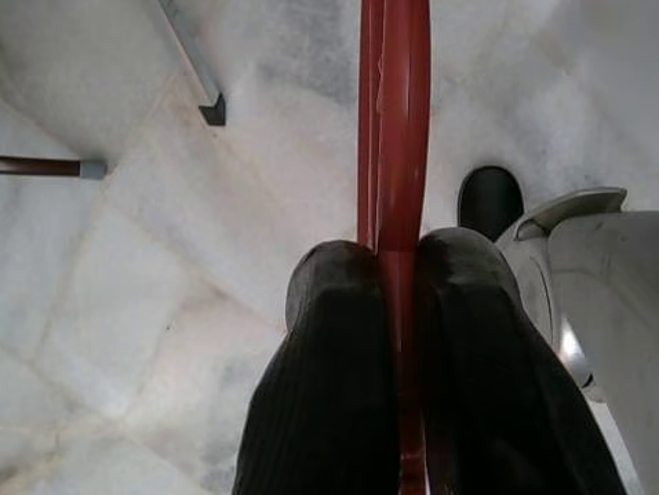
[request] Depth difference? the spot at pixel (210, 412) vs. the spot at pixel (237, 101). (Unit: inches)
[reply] Roughly 3.8 inches.
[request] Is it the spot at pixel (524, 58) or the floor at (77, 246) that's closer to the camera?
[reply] It's the spot at pixel (524, 58).
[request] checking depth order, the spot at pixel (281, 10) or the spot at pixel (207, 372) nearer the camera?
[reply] The spot at pixel (281, 10) is in front.
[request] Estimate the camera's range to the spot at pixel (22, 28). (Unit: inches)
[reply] It's 26.0 inches away.
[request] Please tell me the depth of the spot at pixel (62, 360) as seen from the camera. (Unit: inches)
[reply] 29.7 inches or so.
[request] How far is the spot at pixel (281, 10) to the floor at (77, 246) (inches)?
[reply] I get 15.1 inches.
